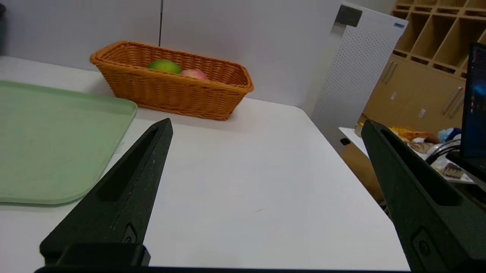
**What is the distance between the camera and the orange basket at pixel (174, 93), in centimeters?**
Approximately 46.4 centimeters.

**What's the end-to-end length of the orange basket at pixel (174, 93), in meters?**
Looks like 0.258 meters.

